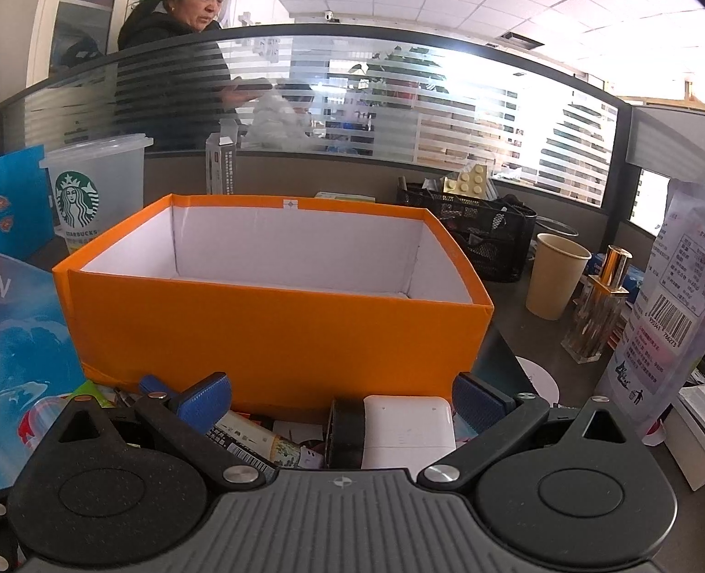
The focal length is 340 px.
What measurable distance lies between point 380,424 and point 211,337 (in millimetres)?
107

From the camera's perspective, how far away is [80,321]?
183 millimetres

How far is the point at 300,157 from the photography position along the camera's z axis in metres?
0.511

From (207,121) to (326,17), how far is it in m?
4.676

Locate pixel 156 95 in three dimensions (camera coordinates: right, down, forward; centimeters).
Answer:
(-34.7, -34.7, 46.9)

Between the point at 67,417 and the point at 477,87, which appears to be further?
the point at 477,87

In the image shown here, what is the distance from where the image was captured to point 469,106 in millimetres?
461

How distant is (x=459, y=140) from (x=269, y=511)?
54.9 centimetres

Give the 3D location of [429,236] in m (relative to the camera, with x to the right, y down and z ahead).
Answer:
(0.076, -0.049, 0.330)

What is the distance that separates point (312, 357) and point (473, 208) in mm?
329

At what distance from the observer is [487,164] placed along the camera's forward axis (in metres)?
0.500

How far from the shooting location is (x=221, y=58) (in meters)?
0.442

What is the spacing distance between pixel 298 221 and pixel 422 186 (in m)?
0.213

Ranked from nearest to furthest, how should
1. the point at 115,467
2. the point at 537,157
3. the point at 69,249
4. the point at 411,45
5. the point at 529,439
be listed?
the point at 115,467
the point at 529,439
the point at 69,249
the point at 411,45
the point at 537,157

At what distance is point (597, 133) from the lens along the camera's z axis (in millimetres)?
446

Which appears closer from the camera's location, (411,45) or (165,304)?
(165,304)

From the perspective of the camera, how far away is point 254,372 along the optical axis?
7.58 inches

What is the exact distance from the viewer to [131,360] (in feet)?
0.635

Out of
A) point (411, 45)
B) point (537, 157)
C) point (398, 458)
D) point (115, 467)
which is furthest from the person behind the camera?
point (537, 157)

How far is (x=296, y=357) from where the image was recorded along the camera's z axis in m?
0.187

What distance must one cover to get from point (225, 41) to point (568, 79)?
22.63 inches

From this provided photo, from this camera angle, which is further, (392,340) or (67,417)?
(392,340)

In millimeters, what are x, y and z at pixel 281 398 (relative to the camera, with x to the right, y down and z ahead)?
(-44, 70, 203)
